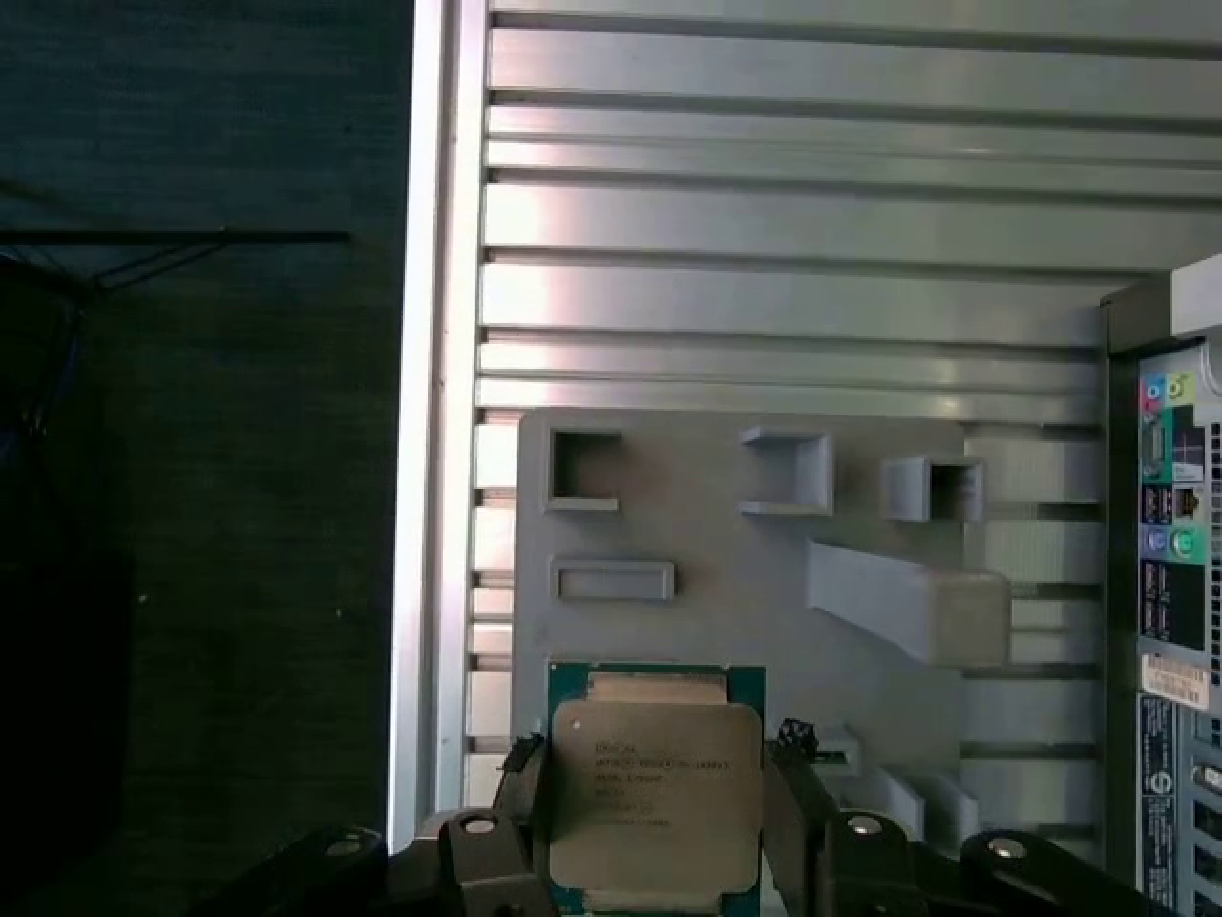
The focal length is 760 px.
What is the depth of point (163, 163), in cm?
121.4
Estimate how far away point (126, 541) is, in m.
1.182
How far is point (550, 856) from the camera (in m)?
0.153
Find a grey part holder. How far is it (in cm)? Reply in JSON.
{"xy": [944, 616], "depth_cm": 22.6}
